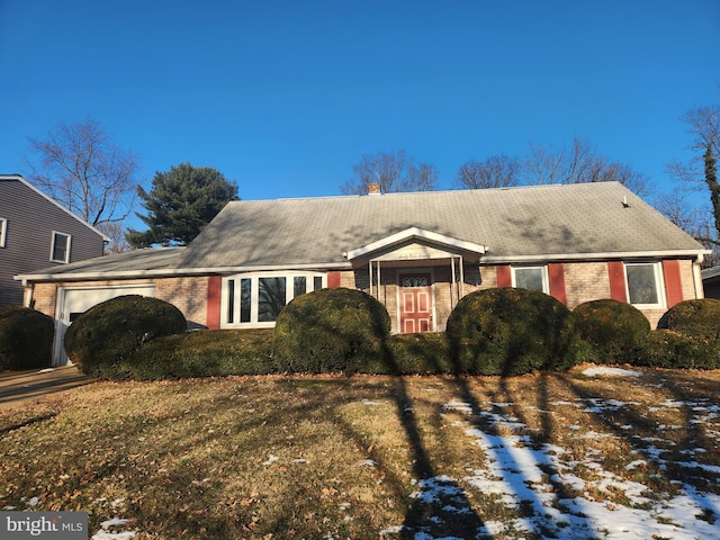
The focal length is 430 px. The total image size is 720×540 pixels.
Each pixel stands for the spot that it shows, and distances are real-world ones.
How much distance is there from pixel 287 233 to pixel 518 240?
8.13 m

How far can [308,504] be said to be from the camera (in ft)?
12.4

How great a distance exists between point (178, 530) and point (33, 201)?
2208 centimetres

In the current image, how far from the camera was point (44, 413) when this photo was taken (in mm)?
7125

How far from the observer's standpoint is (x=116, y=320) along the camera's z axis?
31.8 ft

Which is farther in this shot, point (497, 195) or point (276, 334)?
point (497, 195)

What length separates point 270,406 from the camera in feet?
22.6

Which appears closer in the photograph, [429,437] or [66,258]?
[429,437]

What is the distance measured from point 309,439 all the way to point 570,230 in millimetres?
12340

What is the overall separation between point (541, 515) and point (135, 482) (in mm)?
3842

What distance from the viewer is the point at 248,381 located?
8914 mm

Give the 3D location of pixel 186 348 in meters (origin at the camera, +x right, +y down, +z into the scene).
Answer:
(-3.83, 1.72, 9.48)

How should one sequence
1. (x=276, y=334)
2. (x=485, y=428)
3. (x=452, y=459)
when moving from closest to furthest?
(x=452, y=459)
(x=485, y=428)
(x=276, y=334)

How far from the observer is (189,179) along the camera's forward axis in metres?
33.0

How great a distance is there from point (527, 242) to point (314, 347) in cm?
835

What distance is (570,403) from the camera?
6.67 metres

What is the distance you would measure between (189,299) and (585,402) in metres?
11.6

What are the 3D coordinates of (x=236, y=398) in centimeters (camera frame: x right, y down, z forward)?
(-214, 224, 749)

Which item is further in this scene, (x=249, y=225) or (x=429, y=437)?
(x=249, y=225)

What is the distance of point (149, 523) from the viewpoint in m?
3.57

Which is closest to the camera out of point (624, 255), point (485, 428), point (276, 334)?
point (485, 428)

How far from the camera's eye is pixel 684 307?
1074cm

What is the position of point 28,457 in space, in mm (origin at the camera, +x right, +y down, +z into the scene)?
(-3970, 2245, 5160)
